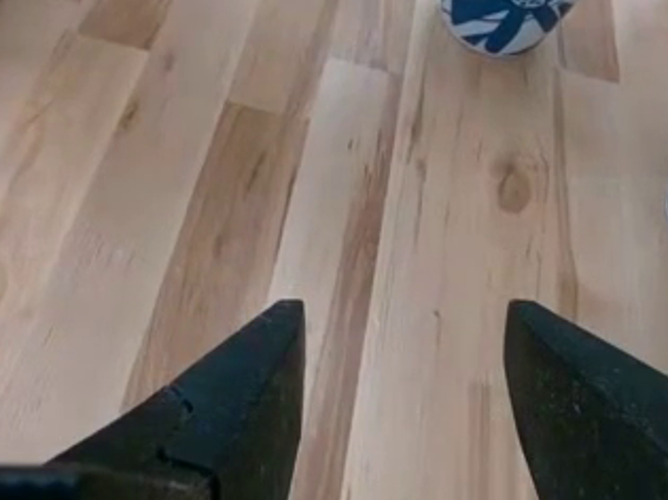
How much distance separates the camera from the surface at column 58, row 28, in centimetres?
Answer:
34.6
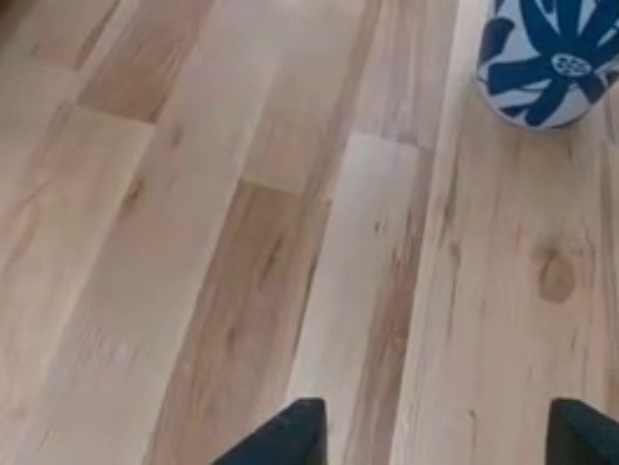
How much distance separates the camera from the surface at column 522, row 461, in centimetres?
Answer:
28.6
